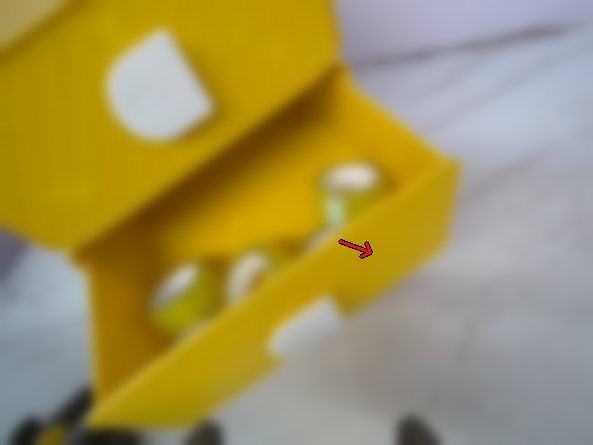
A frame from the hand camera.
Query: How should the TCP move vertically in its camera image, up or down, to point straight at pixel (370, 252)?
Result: up
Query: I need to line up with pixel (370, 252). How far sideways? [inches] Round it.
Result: right: 1 inch
